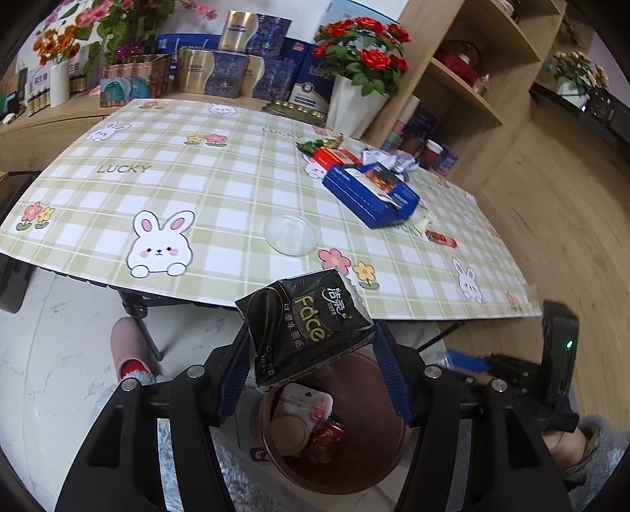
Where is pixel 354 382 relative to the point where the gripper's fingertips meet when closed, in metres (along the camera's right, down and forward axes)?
(0.085, 0.216, 0.324)

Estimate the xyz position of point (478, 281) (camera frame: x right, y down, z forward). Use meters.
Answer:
(0.333, 0.039, 0.404)

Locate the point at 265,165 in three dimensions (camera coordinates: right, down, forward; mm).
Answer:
(-78, -157, 370)

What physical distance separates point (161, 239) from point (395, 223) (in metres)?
0.35

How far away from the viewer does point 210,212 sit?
265mm

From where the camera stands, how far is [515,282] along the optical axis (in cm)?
50.1

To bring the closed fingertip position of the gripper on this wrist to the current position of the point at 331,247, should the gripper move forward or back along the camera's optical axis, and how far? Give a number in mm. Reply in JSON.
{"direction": "forward", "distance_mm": 171}

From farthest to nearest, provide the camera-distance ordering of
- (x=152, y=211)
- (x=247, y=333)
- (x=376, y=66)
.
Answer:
1. (x=376, y=66)
2. (x=152, y=211)
3. (x=247, y=333)

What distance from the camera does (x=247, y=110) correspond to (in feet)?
1.71

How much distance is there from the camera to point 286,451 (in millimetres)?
361

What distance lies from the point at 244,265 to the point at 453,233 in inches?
18.47

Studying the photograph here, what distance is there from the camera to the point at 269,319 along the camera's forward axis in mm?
109

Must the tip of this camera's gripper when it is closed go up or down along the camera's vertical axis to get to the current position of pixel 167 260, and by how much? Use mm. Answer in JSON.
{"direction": "up", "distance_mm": 36}

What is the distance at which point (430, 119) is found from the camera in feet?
2.82

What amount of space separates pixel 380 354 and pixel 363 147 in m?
0.64

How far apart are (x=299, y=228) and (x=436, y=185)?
1.932 ft

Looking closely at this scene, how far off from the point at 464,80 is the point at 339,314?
3.480 ft

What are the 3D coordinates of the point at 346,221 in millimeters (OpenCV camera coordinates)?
(49, -59, 348)

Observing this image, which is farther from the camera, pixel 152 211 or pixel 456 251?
pixel 456 251

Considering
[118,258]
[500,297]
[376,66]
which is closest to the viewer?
[118,258]

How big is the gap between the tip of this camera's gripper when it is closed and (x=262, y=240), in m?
0.16

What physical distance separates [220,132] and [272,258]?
1.055 feet

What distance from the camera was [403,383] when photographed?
0.08 metres

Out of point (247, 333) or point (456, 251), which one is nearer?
point (247, 333)

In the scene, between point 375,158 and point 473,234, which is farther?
point 473,234

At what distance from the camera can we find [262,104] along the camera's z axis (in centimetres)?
67.5

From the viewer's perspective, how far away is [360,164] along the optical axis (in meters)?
0.46
